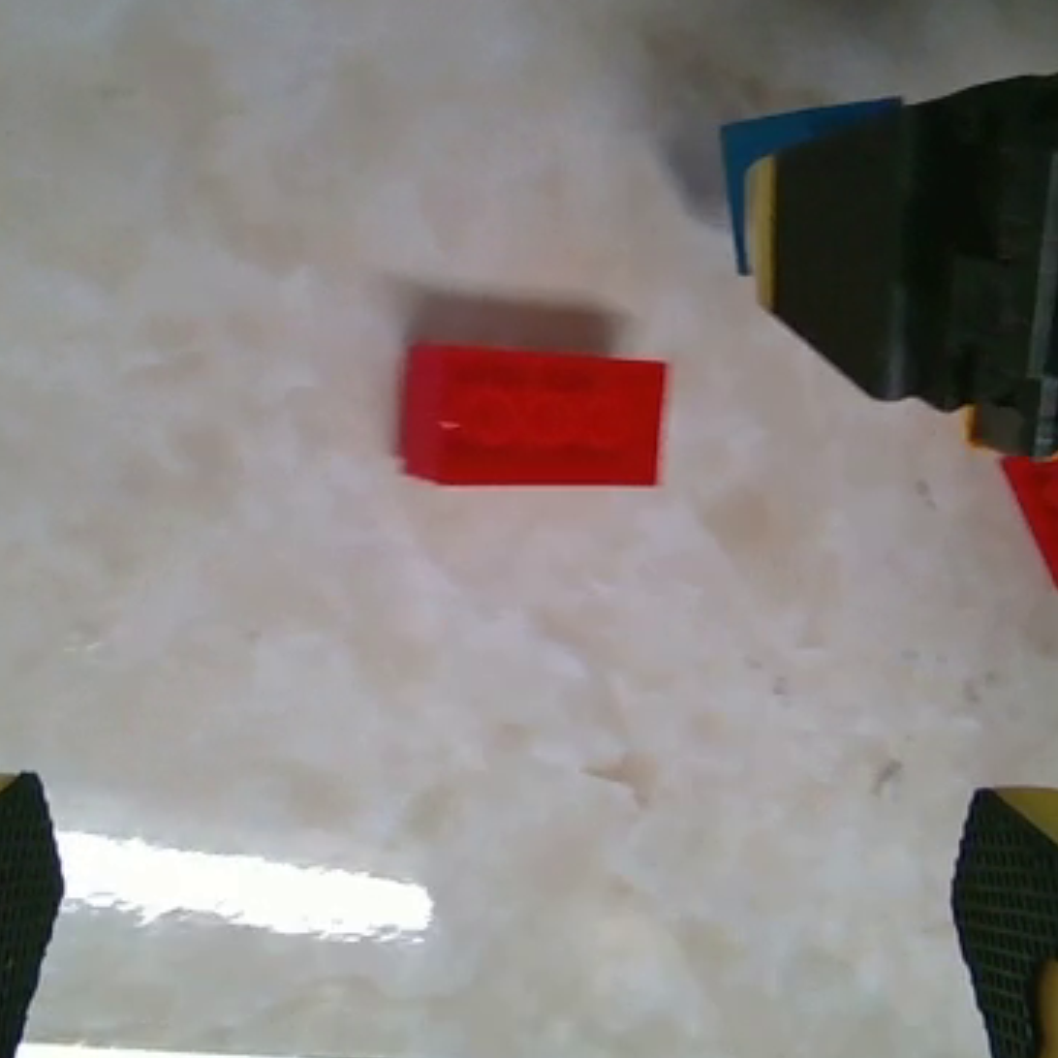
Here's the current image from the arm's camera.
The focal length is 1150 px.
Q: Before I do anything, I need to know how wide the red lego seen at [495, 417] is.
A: 1.2 inches
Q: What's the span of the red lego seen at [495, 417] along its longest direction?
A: 2.6 inches
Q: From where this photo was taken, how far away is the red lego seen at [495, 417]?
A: 10.4 inches
